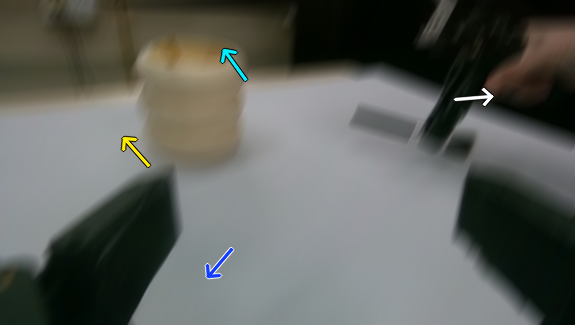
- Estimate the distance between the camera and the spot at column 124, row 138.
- 0.323 metres
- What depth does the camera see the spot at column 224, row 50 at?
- 0.306 metres
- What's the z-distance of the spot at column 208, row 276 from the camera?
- 0.195 metres
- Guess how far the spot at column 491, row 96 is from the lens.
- 0.288 metres
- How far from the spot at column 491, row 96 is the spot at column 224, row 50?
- 0.273 metres
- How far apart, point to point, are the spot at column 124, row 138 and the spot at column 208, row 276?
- 0.208 metres
